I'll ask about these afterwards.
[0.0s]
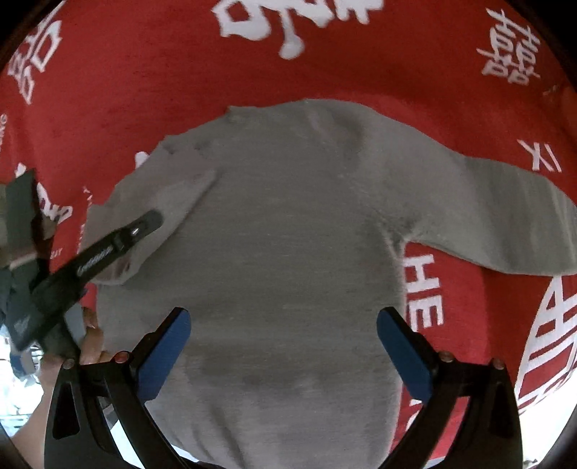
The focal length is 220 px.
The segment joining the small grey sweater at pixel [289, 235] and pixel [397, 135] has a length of 16.3 centimetres.
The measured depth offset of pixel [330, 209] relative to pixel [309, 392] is 4.1 centimetres.
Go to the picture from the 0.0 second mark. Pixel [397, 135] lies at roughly 19.8 centimetres from the camera.
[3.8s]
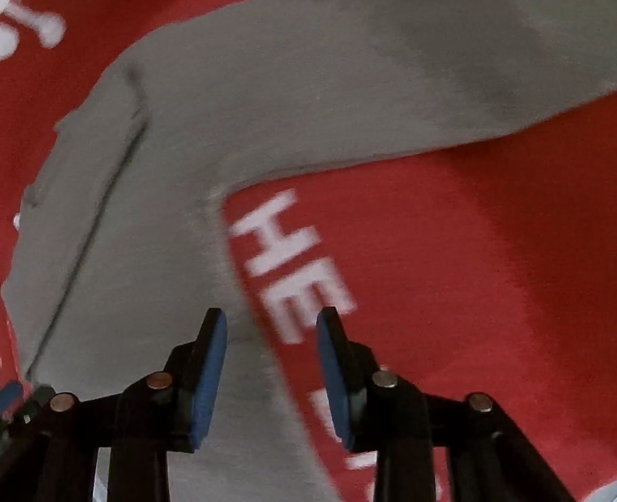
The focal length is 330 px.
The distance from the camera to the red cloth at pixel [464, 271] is 10.8 centimetres.
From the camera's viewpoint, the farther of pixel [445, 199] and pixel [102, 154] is pixel [102, 154].
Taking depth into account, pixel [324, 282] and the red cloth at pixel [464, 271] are 5.3 centimetres apart.
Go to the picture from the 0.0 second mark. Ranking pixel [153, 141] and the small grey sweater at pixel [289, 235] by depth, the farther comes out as pixel [153, 141].
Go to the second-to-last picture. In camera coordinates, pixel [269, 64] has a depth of 21.5 centimetres.
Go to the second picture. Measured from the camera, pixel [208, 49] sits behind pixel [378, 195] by 3.3 centimetres.
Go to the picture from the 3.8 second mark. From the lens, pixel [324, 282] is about 12.8 centimetres away.
